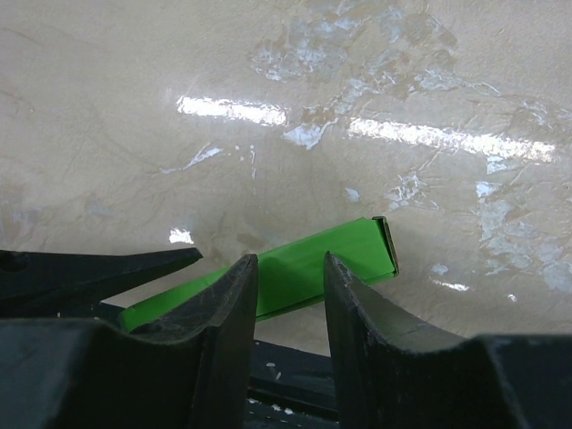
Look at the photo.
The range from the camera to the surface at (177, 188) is 24.6 cm.
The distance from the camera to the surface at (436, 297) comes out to 21.7 cm.
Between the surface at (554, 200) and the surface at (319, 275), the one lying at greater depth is the surface at (554, 200).
